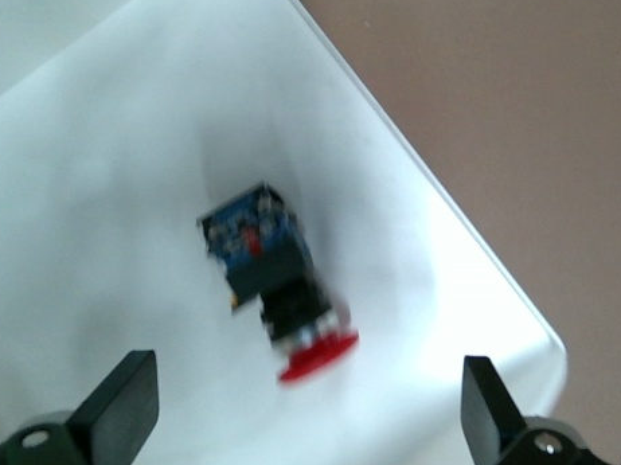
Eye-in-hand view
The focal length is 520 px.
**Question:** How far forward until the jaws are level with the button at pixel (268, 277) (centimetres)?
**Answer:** 5

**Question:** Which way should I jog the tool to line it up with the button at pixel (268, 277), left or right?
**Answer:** left

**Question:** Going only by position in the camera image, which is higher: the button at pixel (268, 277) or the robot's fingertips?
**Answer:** the button at pixel (268, 277)

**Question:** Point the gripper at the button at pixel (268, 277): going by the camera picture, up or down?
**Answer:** up

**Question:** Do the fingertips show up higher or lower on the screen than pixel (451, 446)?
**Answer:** higher

